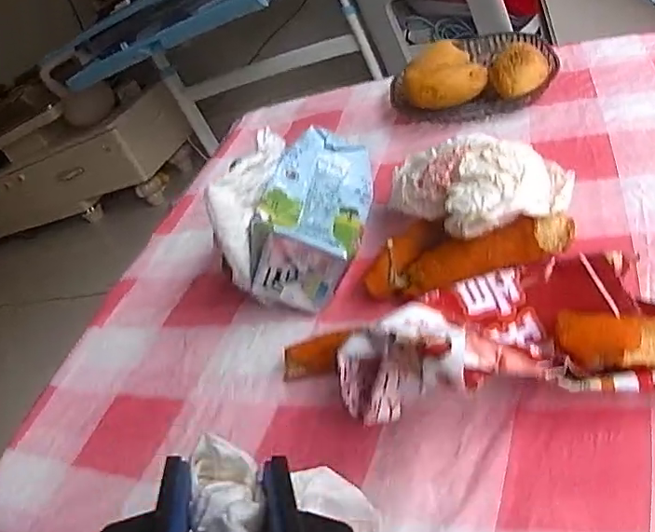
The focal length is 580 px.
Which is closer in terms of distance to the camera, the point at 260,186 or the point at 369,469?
the point at 369,469

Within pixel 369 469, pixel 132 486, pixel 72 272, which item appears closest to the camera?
pixel 369 469

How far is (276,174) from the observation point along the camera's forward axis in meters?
0.33

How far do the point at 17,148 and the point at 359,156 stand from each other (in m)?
1.77

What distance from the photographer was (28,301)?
1599 mm

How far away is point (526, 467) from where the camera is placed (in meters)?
0.19

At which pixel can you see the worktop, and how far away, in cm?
(647, 457), 17.3 cm

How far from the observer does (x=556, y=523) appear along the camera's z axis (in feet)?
0.55

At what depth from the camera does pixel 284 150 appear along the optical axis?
0.34m

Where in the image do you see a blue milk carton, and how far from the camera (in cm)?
(311, 215), 31.7 cm

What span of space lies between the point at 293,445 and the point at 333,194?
15.5 centimetres

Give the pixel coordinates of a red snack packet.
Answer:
(498, 327)

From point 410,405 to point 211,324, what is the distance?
5.83 inches

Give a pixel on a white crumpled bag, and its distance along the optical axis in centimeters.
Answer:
(479,183), 26.6 centimeters

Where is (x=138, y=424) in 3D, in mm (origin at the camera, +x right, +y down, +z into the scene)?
(-100, 84, 285)

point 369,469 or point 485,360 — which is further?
point 369,469

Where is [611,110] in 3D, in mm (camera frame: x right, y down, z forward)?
(202, -112, 359)

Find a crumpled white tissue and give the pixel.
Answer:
[227,520]

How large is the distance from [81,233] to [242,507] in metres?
1.90

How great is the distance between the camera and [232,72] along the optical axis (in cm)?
154.7

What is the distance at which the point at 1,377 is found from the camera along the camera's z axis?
132.3 centimetres

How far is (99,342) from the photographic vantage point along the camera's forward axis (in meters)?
0.36
